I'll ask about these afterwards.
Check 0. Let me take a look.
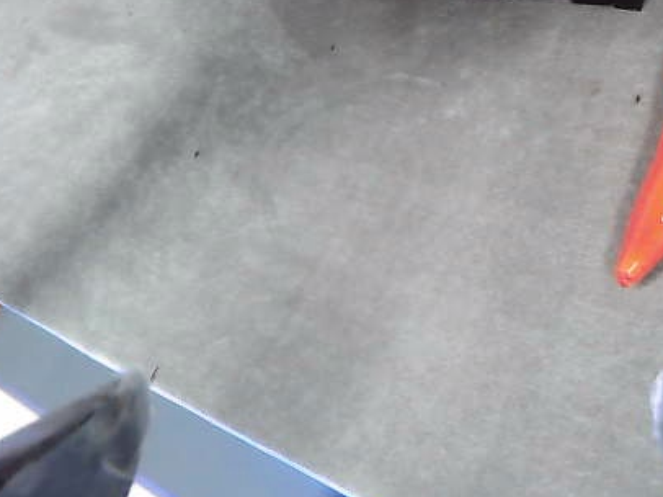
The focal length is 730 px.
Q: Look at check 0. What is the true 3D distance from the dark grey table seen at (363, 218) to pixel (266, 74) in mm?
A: ~155 mm
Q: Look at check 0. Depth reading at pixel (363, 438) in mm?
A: ~393 mm
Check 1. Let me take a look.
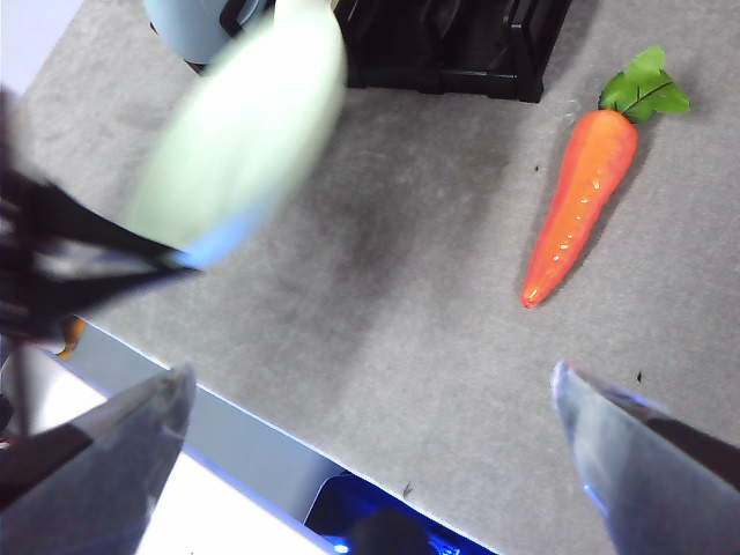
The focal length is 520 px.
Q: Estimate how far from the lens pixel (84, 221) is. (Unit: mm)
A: ~270 mm
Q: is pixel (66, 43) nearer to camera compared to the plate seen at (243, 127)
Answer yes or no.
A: No
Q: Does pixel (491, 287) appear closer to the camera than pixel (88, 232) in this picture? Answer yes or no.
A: No
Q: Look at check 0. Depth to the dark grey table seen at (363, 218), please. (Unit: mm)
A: ~447 mm
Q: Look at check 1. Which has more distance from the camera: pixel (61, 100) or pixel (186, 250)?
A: Pixel (61, 100)
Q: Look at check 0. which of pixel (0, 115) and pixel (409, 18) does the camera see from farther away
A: Pixel (0, 115)
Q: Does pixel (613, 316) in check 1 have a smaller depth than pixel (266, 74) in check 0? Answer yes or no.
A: Yes
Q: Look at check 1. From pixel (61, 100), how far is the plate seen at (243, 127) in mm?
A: ~530 mm
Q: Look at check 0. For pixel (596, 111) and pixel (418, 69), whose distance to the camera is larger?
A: Pixel (418, 69)
